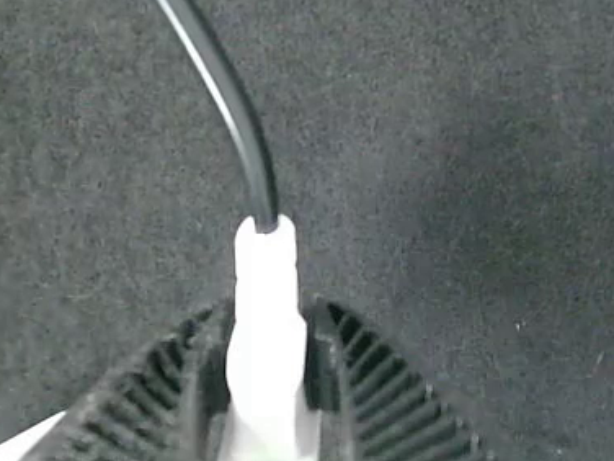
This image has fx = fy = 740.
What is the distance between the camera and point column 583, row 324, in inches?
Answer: Approximately 6.7 inches.
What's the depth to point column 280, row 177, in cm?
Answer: Approximately 17.7 centimeters.
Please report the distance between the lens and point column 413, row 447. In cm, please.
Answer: Approximately 9.3 centimeters.
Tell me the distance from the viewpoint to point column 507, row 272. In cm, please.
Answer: Approximately 17.3 centimeters.
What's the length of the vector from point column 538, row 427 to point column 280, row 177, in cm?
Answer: Approximately 8.4 centimeters.
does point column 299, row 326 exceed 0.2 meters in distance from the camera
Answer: No.
